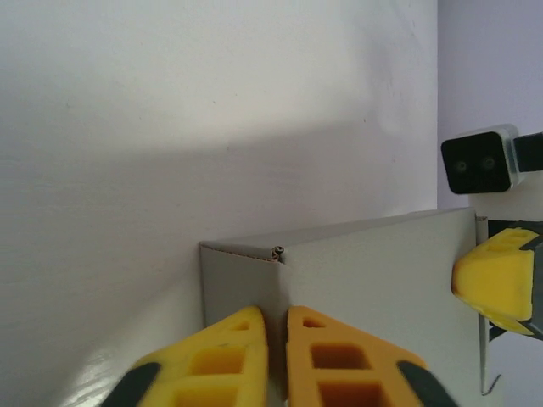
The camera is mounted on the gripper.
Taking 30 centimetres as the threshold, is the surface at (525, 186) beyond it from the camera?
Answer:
no
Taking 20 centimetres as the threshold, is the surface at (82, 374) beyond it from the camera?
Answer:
no
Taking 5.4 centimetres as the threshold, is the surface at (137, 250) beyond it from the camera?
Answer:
yes
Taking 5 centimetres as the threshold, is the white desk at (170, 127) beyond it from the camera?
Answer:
yes
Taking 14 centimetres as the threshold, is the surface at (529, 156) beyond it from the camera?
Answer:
yes
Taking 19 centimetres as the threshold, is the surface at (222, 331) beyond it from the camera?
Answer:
no
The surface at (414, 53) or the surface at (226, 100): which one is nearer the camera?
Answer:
the surface at (226, 100)
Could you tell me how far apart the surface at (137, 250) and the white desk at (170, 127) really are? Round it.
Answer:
4 centimetres
